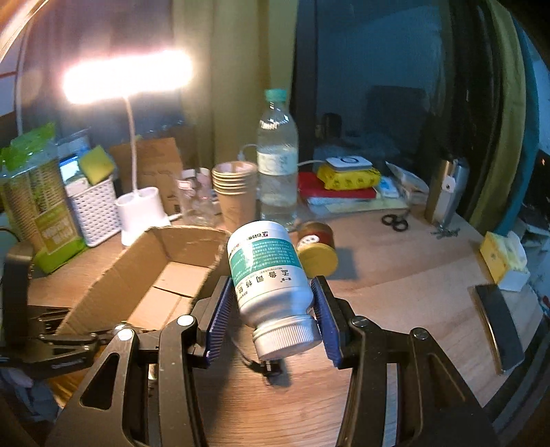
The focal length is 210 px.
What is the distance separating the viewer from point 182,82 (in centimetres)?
35.0

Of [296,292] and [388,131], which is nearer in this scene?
[296,292]

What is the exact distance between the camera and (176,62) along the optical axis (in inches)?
6.75

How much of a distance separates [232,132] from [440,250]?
0.500m

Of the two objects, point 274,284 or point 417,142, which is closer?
point 274,284

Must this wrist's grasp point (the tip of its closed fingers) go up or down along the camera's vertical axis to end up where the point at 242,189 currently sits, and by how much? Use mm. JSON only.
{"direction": "up", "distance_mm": 90}

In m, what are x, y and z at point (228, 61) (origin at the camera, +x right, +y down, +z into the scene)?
(-0.092, -0.347, 0.344)

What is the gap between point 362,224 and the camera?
0.387m

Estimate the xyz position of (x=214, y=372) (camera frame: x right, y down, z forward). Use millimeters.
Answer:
(-57, 146, 167)

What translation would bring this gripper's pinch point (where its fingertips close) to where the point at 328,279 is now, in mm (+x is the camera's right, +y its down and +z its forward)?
(77, 38, 148)

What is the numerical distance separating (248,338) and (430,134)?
1010 millimetres

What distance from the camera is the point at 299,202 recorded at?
463mm

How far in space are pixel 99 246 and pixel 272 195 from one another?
356mm

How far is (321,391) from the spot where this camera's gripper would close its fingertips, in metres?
0.130

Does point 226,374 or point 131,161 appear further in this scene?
point 131,161

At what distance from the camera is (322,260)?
259 mm

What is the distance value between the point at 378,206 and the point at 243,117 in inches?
14.30

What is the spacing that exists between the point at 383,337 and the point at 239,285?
0.234 ft

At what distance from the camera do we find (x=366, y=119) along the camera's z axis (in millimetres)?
566

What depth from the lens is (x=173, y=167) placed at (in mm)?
359

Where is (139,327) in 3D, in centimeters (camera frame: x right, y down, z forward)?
(-15.4, 12.0, 19.1)

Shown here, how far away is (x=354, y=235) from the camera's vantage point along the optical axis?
35.8 centimetres

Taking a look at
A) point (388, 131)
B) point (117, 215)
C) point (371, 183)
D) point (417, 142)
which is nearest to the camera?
point (117, 215)

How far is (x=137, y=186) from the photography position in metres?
0.372

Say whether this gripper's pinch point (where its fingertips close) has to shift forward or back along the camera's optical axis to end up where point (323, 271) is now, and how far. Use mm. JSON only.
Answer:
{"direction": "forward", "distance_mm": 139}

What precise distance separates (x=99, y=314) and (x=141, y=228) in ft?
0.702

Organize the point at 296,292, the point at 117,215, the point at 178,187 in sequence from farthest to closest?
1. the point at 117,215
2. the point at 178,187
3. the point at 296,292
